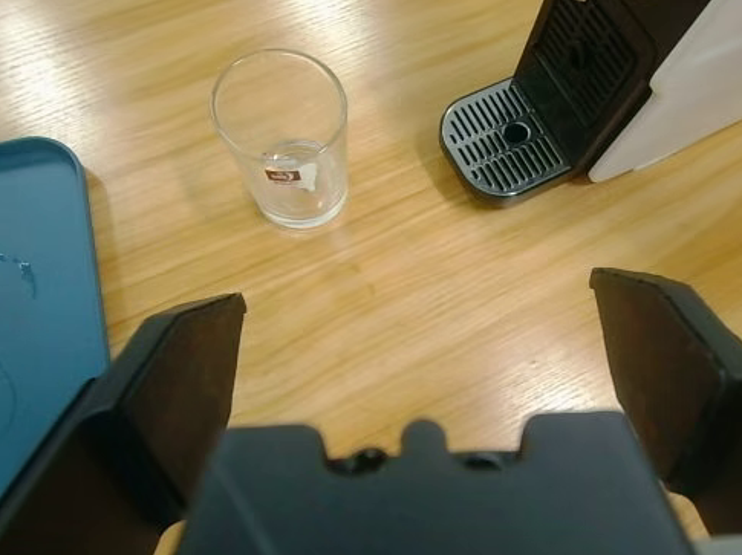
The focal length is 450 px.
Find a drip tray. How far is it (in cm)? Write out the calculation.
Pixel: (497, 142)
Opposite edges: (467, 96), (529, 190)
Size in pixels = sqrt((529 - 467)^2 + (190 - 96)^2) = 113 px
Actual size: about 8.3 cm
Distance from the camera = focal length * actual size / size in pixels = 450 * 8.3 / 113 = 33.1 cm
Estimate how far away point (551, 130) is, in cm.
32.3
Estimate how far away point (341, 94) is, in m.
0.249
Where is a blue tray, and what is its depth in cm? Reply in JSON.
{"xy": [8, 318], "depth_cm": 27.7}
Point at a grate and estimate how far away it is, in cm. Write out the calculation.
Pixel: (582, 48)
Opposite edges: (553, 6), (613, 96)
Size in pixels = sqrt((613 - 553)^2 + (96 - 6)^2) = 108 px
Actual size: about 6.5 cm
Distance from the camera = focal length * actual size / size in pixels = 450 * 6.5 / 108 = 27.1 cm
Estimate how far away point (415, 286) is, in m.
0.315
